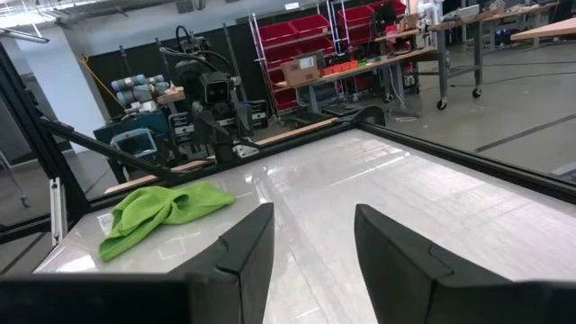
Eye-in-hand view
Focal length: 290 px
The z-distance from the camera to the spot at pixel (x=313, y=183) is 552 mm.
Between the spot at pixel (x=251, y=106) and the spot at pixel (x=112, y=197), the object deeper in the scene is the spot at pixel (x=112, y=197).
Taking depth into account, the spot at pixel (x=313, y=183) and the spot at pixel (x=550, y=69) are 5088 mm apart.
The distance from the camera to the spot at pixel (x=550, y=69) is 3947 mm.
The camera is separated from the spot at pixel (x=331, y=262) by 339 mm.
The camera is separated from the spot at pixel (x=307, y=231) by 409 mm.
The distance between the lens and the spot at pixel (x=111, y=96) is 3984 mm.
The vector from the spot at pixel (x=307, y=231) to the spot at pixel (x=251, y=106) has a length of 273 mm.
